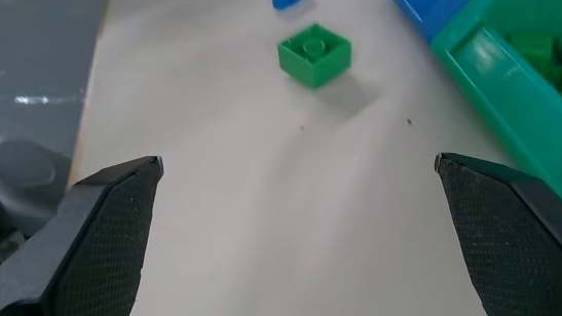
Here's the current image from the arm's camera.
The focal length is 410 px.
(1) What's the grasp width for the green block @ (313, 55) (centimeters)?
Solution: 4.0
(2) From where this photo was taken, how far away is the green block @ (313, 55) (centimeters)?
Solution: 24.0
